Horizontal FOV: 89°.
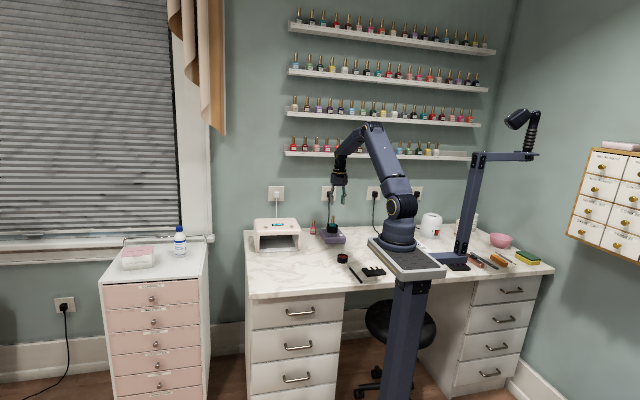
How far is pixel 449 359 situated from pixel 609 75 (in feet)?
4.852

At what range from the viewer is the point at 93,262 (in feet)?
5.225

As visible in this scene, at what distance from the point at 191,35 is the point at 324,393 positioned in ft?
5.248

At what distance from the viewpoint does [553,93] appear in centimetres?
156.0

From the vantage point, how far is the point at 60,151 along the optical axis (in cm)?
144.2

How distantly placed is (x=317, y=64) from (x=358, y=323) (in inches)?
61.70

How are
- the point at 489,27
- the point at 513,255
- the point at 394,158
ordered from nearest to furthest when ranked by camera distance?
1. the point at 394,158
2. the point at 513,255
3. the point at 489,27

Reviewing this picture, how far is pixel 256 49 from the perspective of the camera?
1504 mm

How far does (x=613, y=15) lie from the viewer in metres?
1.313

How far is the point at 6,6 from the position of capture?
1262mm

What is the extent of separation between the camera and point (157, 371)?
136.5 cm

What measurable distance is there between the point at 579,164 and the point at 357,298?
4.438 ft

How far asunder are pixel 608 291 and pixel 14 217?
2.594 metres

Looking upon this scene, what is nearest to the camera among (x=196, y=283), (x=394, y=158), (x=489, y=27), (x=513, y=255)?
(x=394, y=158)

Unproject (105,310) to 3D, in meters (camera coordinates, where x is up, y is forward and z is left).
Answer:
(-0.421, 1.236, 0.817)

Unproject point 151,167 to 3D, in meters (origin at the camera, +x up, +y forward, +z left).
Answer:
(0.156, 1.558, 0.809)

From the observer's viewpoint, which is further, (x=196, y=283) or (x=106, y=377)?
(x=106, y=377)

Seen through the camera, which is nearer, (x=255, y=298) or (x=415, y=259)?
(x=415, y=259)

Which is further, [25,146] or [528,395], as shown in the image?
[528,395]

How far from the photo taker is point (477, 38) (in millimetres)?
1761

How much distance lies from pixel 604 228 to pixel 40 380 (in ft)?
8.647

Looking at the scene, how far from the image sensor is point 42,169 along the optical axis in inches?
56.86

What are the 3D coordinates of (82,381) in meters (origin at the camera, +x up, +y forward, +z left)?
(-0.928, 1.660, 1.215)
